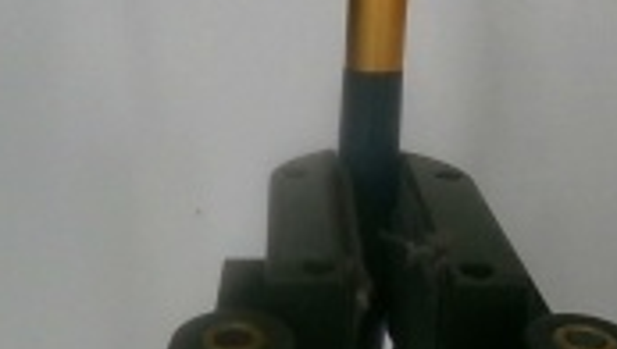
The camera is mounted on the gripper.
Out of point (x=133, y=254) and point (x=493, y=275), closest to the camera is point (x=493, y=275).
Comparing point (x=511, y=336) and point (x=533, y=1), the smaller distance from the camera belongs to point (x=511, y=336).
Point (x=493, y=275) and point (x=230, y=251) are 13.0cm apart.
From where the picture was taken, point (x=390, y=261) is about 8.5cm away.
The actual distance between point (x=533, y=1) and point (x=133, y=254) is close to 13.0cm.
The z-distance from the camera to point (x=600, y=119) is 20.8cm.
